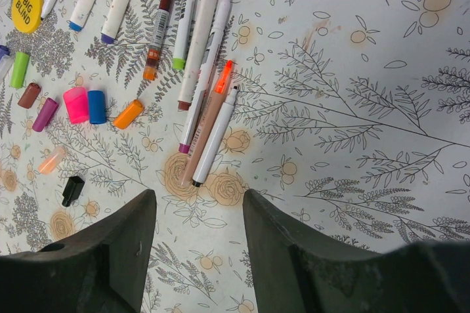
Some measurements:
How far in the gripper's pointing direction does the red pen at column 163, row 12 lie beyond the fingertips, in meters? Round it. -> 0.17 meters
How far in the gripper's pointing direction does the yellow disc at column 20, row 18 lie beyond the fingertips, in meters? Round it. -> 0.25 meters
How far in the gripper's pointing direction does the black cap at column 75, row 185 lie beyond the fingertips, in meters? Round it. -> 0.09 meters
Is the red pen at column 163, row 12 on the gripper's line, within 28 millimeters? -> No
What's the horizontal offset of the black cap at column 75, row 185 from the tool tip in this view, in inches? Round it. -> 5 inches to the left
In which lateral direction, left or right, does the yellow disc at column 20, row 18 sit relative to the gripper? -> Left
